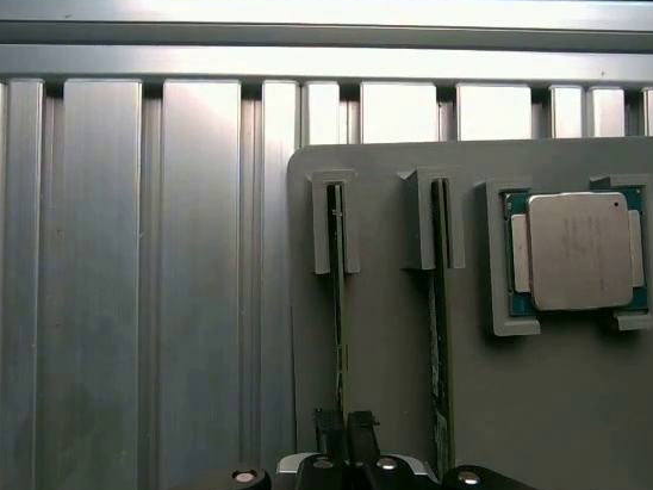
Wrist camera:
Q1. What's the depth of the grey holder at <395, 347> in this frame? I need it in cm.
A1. Roughly 17.6 cm.

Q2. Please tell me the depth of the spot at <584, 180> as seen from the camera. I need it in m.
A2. It's roughly 0.183 m from the lens.

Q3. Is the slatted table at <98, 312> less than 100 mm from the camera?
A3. No

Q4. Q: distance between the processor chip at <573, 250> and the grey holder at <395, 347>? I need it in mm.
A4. Looks like 73 mm.

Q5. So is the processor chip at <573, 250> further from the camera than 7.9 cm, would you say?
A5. Yes

